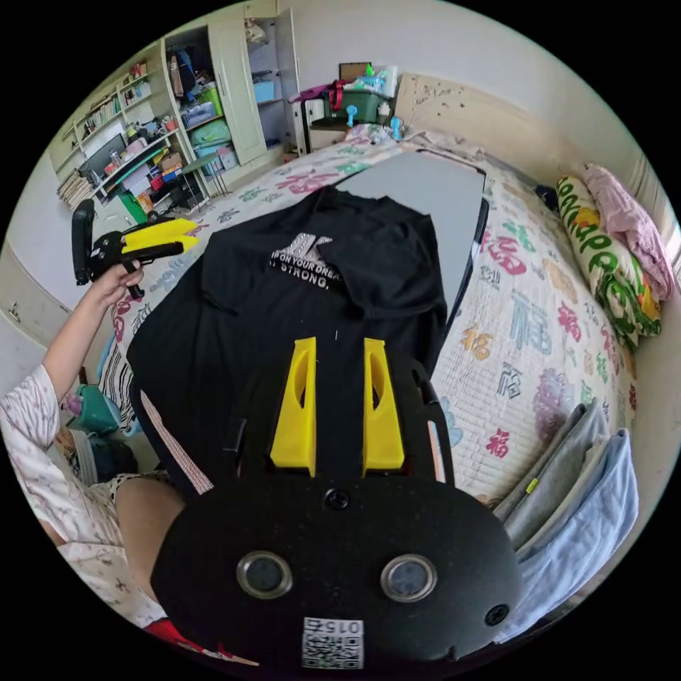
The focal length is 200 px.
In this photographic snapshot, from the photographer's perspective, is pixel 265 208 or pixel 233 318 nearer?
pixel 233 318

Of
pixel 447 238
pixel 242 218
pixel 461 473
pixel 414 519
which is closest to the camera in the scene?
pixel 414 519

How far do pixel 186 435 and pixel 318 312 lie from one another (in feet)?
1.306

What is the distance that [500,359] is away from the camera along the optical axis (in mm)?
388

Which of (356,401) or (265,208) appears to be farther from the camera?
(265,208)

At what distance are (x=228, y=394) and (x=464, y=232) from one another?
32.77 inches

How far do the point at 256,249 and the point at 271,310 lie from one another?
221mm

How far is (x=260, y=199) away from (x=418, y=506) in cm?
102.6

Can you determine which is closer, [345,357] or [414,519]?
[414,519]

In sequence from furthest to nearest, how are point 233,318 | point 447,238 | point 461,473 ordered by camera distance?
point 447,238
point 233,318
point 461,473

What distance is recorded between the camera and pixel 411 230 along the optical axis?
1.682 feet

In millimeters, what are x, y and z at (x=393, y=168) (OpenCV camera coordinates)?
(273, -933, 784)

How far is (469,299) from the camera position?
1.471 feet

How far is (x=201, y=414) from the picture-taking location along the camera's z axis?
0.344 metres

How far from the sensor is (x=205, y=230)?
2.108 feet

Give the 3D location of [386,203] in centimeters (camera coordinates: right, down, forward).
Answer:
(16.0, -50.9, 59.6)

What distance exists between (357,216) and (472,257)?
0.385 metres

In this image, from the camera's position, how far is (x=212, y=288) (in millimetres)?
464

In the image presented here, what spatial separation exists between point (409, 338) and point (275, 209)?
69.3 cm

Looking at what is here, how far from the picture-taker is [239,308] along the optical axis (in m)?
0.435

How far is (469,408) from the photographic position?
35.6 centimetres

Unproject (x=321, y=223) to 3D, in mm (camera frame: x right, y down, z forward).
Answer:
(-62, -391, 564)

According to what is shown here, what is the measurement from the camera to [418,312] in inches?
15.72
